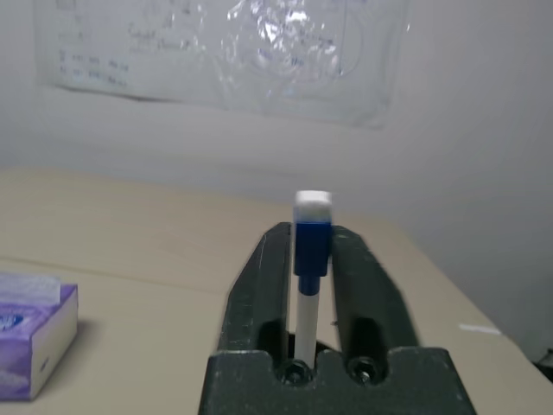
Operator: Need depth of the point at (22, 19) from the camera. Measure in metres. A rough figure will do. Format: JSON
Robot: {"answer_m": 1.2}
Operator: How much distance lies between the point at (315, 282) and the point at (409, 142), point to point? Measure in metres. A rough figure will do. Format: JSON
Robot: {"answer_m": 1.3}
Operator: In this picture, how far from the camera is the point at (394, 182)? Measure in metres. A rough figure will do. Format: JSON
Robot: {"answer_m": 1.3}
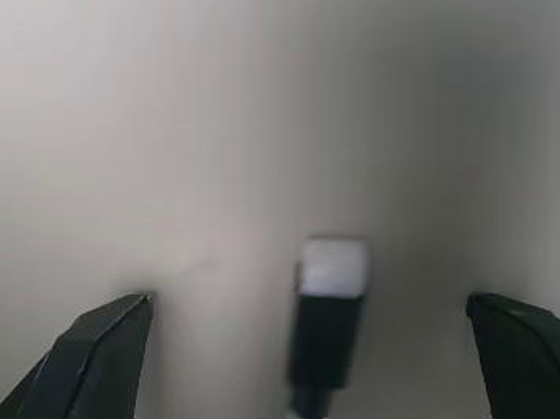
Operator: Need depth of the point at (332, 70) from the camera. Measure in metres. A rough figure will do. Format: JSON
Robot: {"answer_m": 0.1}
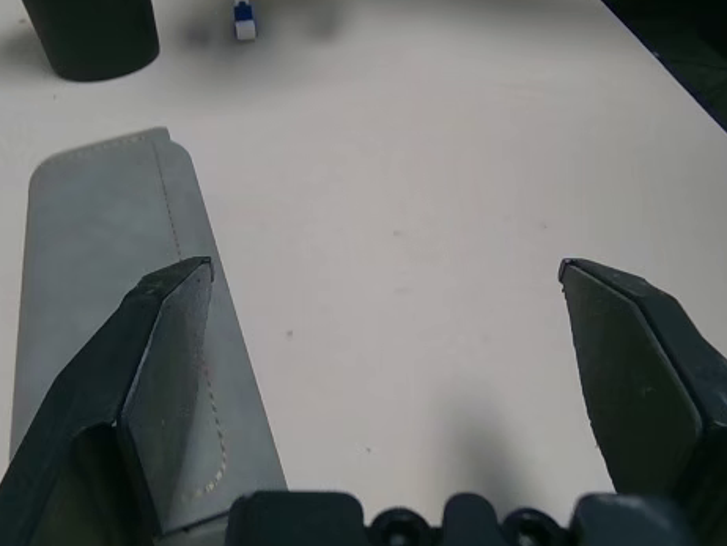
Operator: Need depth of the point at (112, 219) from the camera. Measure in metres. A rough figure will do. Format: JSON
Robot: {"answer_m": 0.2}
